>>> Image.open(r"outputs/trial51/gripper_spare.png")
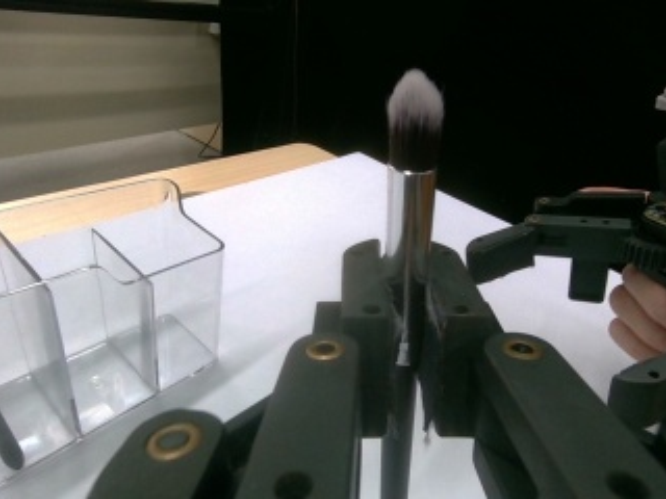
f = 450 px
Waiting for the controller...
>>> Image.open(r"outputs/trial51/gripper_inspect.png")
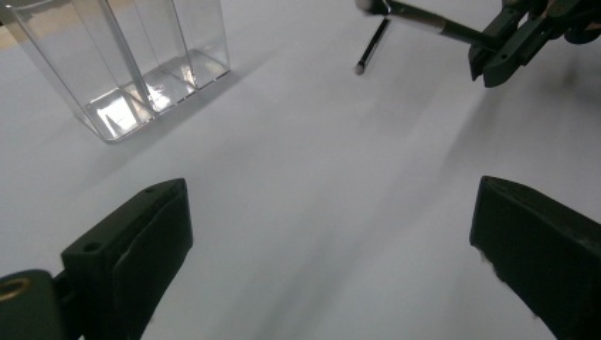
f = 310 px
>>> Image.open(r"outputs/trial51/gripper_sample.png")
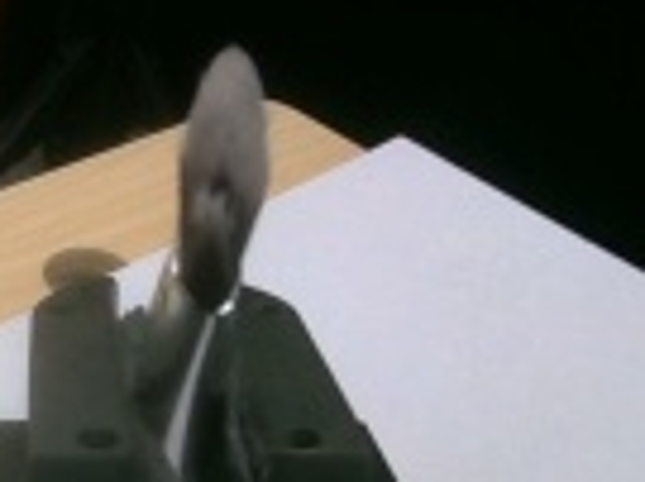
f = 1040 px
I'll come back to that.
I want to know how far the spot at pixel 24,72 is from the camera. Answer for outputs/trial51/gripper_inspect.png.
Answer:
27.9 cm
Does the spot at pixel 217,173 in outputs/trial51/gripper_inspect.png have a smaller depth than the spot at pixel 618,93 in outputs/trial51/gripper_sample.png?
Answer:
yes
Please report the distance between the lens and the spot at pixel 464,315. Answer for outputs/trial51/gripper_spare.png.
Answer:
7.4 cm
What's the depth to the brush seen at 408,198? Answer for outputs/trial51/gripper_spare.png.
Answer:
8.0 cm
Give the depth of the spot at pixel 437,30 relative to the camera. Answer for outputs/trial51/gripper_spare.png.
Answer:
104.3 cm
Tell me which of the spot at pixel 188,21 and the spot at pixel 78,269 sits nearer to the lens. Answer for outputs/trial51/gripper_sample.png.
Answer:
the spot at pixel 78,269
